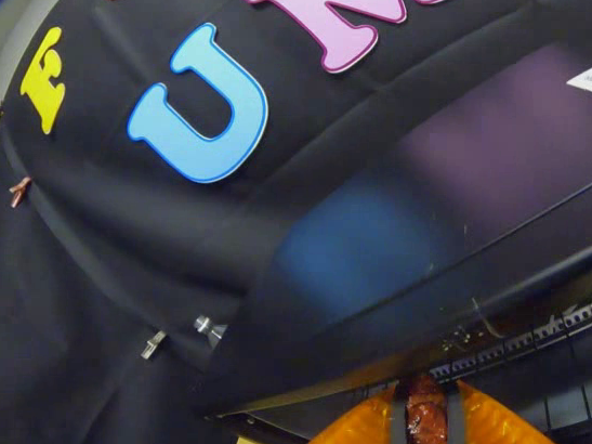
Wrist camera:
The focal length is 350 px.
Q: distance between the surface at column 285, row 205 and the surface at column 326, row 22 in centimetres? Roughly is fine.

43

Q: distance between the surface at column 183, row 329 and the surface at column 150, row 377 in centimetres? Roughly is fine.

23

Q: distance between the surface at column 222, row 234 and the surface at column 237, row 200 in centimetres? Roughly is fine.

11

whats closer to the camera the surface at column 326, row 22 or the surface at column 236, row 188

surface at column 326, row 22

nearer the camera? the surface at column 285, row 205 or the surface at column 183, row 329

surface at column 285, row 205

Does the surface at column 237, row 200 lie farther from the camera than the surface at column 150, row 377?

No.

